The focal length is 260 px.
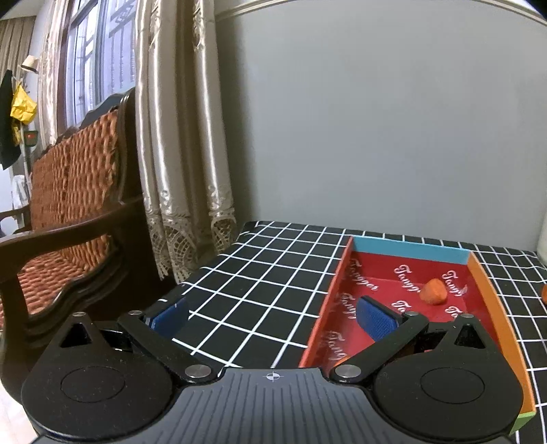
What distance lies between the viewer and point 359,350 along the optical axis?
0.207 m

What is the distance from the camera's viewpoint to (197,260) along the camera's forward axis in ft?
1.915

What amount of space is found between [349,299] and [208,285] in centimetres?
18.3

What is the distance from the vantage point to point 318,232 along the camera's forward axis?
0.478 m

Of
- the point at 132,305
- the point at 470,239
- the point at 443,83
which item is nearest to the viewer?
the point at 443,83

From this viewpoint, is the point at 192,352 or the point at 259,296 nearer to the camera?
the point at 192,352

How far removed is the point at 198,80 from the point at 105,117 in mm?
365

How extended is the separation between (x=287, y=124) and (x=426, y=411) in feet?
1.792

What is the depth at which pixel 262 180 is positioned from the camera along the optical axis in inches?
23.15

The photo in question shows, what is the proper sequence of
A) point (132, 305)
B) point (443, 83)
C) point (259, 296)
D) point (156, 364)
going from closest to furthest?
1. point (156, 364)
2. point (259, 296)
3. point (443, 83)
4. point (132, 305)

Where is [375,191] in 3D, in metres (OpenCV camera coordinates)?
(0.206, -0.086, 0.476)

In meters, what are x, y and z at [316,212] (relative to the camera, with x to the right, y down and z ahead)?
(0.095, -0.048, 0.553)

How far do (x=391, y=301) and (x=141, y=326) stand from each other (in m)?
0.267

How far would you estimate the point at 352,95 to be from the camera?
1.402 ft

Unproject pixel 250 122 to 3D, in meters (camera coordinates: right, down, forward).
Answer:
(-0.051, -0.258, 0.546)

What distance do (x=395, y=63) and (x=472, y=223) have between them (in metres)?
0.348

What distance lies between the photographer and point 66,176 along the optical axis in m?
0.784

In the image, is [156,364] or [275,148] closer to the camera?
[156,364]

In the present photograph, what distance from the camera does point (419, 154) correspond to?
409mm

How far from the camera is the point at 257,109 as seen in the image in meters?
0.526

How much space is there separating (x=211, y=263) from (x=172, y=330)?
28.5cm

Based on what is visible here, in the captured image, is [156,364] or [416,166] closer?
[156,364]

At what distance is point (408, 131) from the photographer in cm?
40.4
